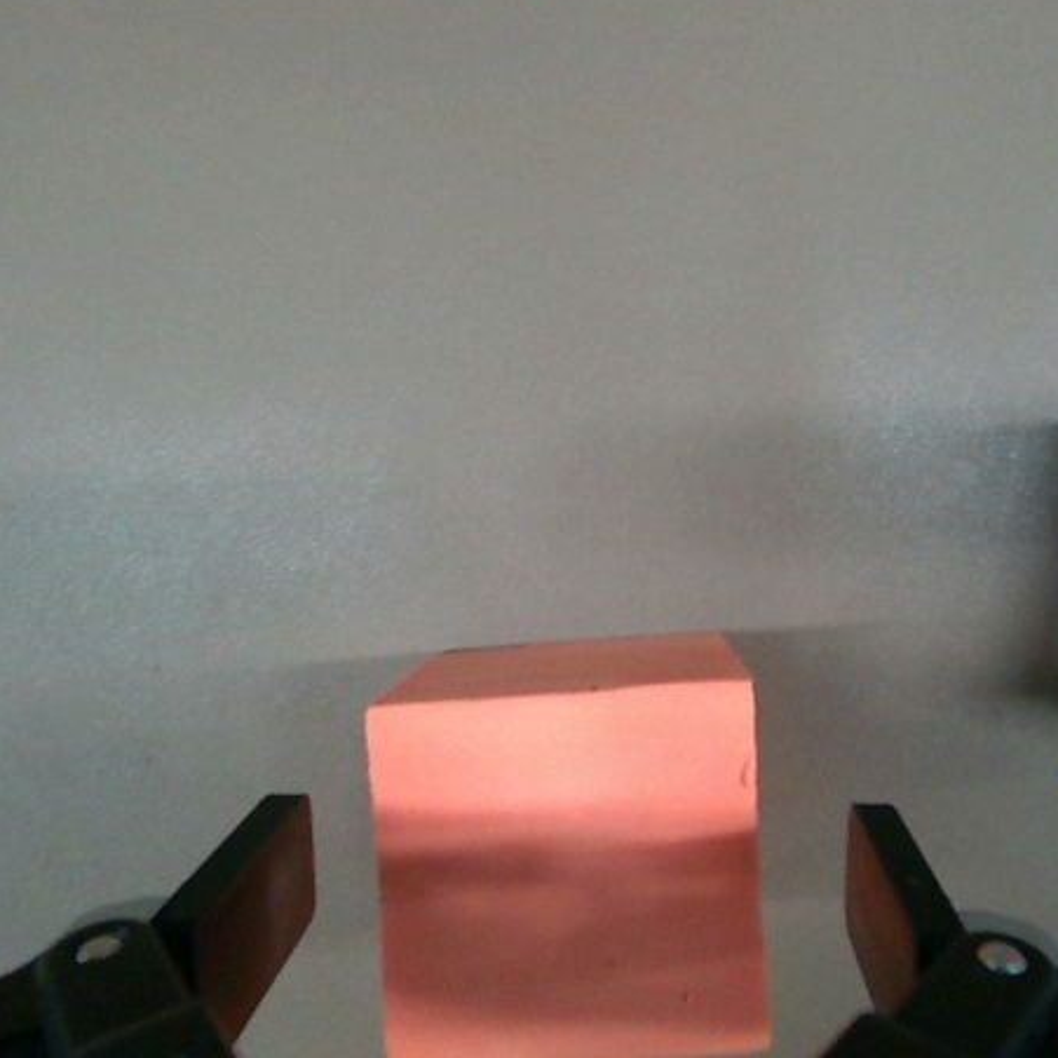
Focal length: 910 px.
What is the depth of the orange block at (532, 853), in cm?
15.0
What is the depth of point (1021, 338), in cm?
20.3
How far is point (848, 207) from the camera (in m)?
0.203
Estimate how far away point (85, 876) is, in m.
0.202
